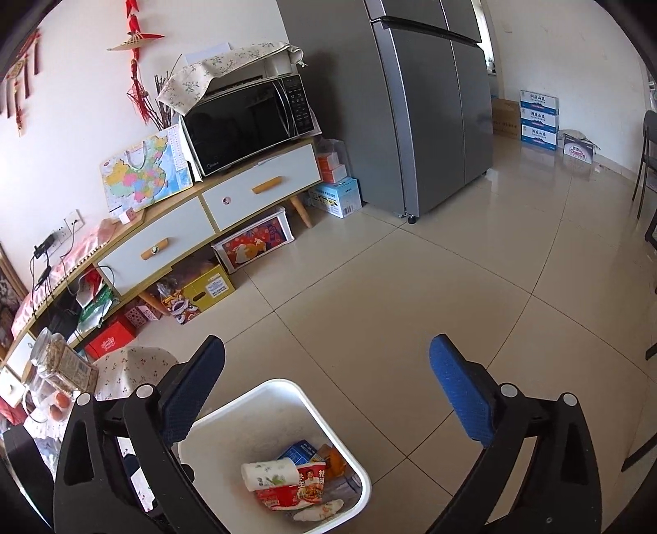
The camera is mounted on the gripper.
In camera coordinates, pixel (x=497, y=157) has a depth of 1415 millimeters.
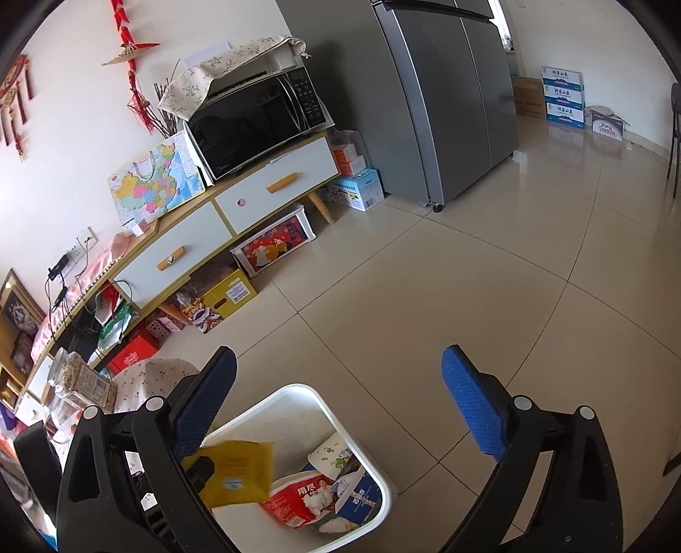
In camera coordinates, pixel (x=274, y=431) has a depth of 349 millimeters.
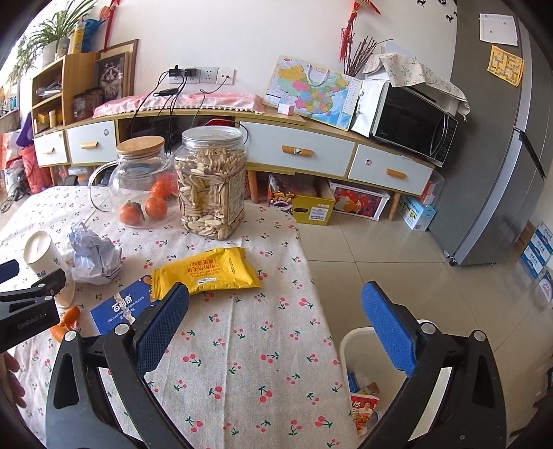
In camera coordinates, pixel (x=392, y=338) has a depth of 71 millimeters.
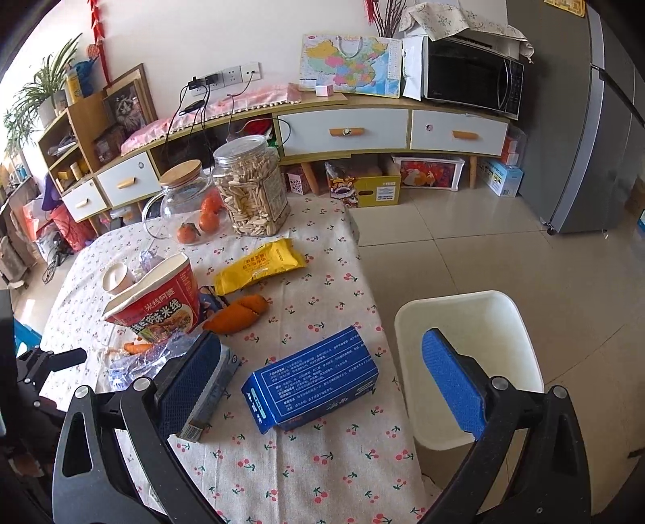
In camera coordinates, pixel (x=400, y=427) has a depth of 201 millimeters.
